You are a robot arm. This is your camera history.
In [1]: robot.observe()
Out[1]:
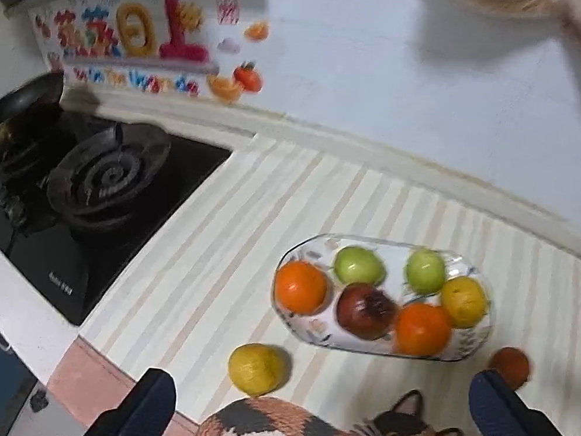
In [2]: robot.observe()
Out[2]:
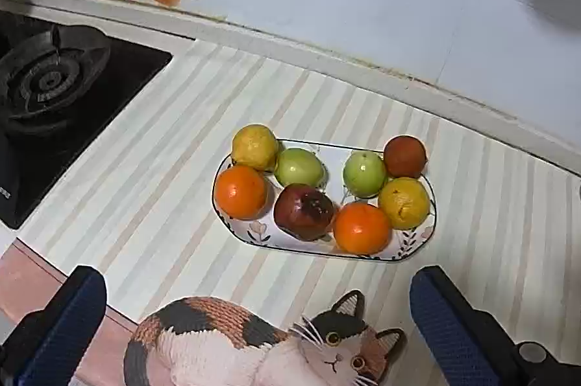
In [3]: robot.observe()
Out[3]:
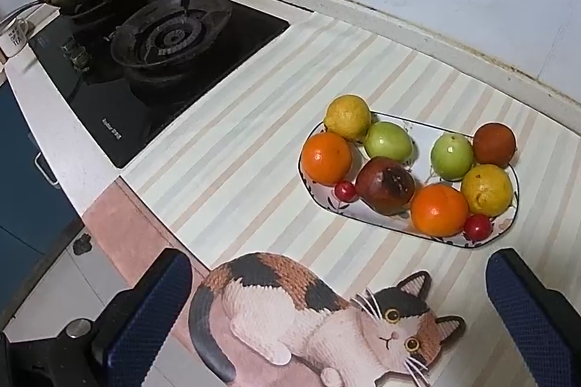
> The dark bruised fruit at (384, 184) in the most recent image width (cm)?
Approximately 6.4 cm.
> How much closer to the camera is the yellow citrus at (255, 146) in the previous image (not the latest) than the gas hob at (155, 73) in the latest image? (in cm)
11.9 cm.
